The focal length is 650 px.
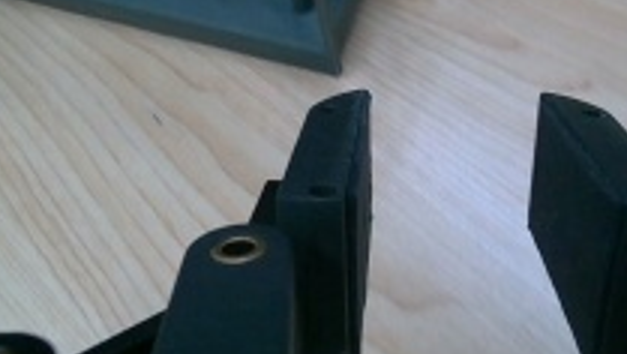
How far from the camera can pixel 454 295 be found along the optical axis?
203mm

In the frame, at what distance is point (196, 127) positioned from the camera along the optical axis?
259mm

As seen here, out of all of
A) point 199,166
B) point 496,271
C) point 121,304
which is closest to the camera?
point 496,271

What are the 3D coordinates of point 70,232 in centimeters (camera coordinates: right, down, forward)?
(-8.5, 1.9, 24.8)

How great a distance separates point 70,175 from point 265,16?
0.096 metres

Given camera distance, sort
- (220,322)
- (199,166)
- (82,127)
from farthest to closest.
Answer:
1. (82,127)
2. (199,166)
3. (220,322)

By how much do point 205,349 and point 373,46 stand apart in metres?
0.216

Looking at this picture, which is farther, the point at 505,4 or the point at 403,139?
the point at 505,4

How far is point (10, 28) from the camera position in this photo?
31.5 cm

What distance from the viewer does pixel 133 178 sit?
253 millimetres

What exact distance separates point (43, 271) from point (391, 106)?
13.5 cm

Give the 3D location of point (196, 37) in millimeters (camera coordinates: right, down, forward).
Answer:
(-48, -59, 279)

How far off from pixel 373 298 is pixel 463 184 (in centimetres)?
5.0

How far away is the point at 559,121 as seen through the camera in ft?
0.308

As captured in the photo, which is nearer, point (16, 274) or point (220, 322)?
point (220, 322)

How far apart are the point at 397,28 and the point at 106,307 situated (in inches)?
5.92

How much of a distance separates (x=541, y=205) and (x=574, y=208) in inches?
0.58

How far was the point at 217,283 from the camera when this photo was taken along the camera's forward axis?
0.229 ft

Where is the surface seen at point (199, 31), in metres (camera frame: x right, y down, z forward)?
(-0.046, -0.060, 0.274)

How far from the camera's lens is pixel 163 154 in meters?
0.256

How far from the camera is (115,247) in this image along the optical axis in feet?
0.787

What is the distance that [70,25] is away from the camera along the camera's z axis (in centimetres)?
30.7

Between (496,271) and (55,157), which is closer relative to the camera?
(496,271)
